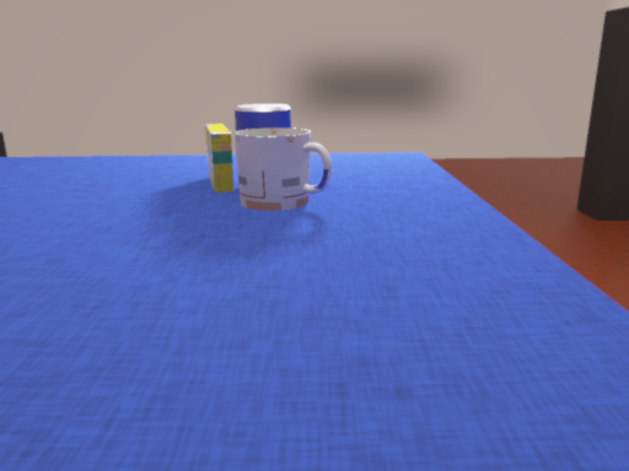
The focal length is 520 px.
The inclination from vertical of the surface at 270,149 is 1 deg.
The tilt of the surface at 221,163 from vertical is 0 deg.
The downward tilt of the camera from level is 18 deg.
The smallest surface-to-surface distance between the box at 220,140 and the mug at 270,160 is 1.5 inches.
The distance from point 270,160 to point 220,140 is 4.9 inches.
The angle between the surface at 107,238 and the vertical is 90 deg.
